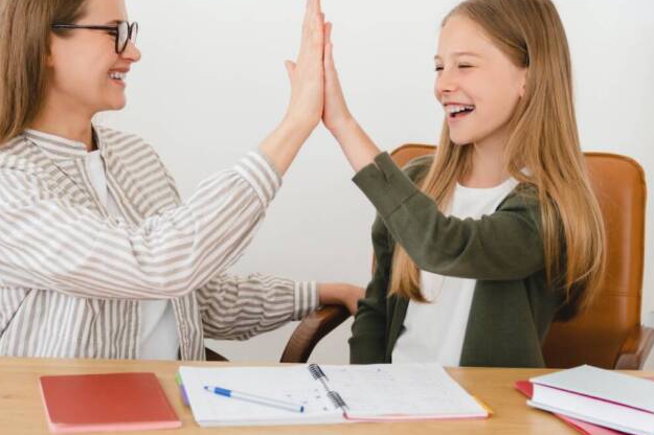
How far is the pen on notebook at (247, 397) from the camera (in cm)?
151.9
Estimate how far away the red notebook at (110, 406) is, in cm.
149.2
